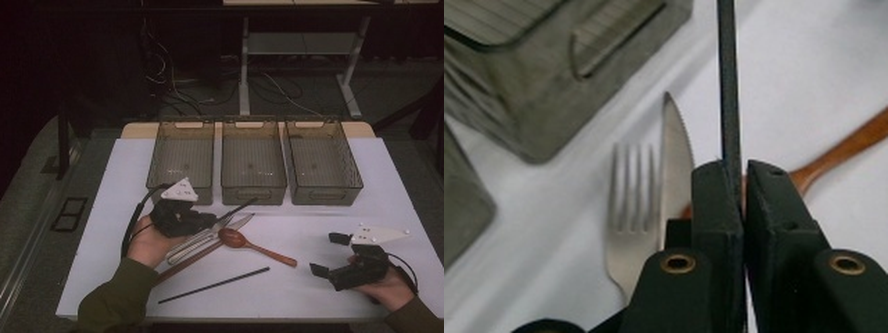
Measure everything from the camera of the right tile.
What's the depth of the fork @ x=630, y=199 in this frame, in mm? 207 mm.
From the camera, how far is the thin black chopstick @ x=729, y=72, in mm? 115 mm.
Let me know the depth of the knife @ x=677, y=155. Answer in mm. 221 mm.
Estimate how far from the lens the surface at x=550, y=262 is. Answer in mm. 190 mm.
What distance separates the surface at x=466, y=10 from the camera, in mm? 271 mm.
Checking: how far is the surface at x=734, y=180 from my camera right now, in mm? 100 mm.
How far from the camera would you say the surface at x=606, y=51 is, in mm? 210 mm.
